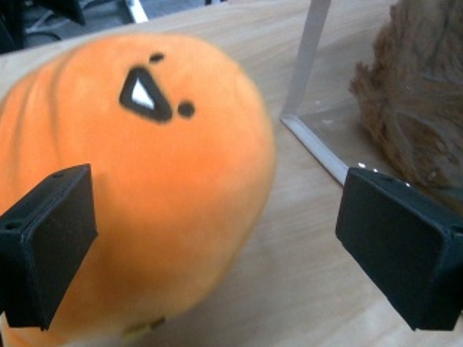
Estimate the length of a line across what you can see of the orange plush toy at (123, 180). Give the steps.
Real size: about 11.1 cm
Opposite edges: (84, 45), (163, 317)
Apparent size = sqrt((163 - 84)^2 + (317 - 45)^2) = 283 px
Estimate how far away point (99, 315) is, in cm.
10.9
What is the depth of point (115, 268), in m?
0.104
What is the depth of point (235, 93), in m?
0.113
